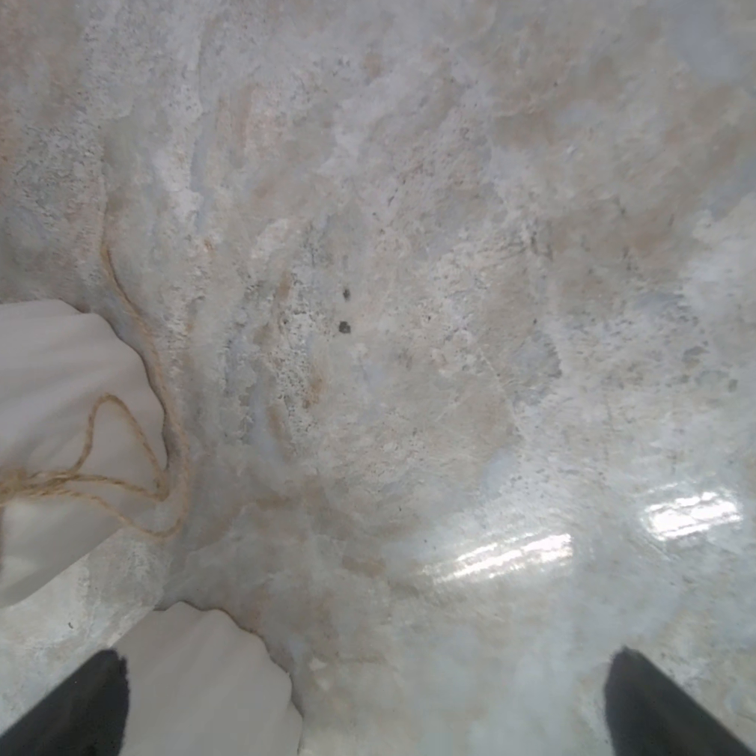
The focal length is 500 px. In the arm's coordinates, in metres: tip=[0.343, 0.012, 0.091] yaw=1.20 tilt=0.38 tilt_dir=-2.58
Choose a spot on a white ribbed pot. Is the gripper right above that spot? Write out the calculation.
White ribbed pot: pixel (18, 367)
Where the gripper would land: (456, 486)
Error right in the image ≈ -0.133 m
Error up in the image ≈ 0.039 m
Image right, in the arm's axes = (cos(yaw), sin(yaw)) = (cos(1.20), sin(1.20)) = (0.362, 0.932)
Image up, in the arm's axes = (-sin(yaw), cos(yaw)) = (-0.932, 0.362)
Move = error right * image right + error up * image up = -0.133 * (0.362, 0.932) + 0.039 * (-0.932, 0.362) = (-0.084, -0.110) m
New position = tip + move = (0.343, 0.012) + (-0.084, -0.110) = (0.259, -0.098) m
Distance to move = sqrt((-0.084)^2 + (-0.110)^2) = 0.138 m
Lined up (within 0.02 m)? 0.138 >= 0.02, so no
